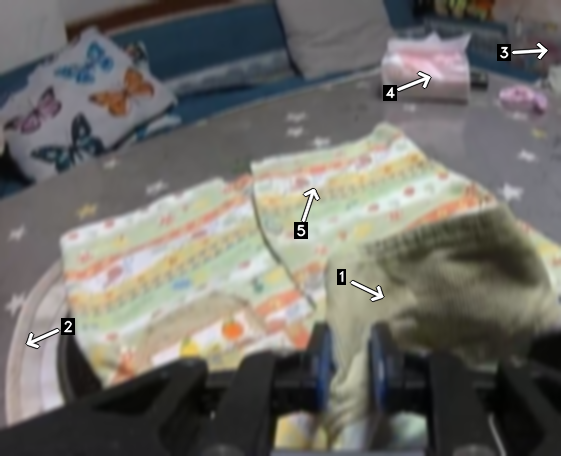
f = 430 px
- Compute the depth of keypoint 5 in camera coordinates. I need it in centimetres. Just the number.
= 36.7
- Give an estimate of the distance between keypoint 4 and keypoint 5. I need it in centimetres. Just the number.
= 27.7
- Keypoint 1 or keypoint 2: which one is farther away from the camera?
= keypoint 2
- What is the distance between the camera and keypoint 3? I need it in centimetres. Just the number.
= 152.9
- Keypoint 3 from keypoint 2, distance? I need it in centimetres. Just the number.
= 204.0
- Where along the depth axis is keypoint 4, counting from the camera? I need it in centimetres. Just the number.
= 51.8
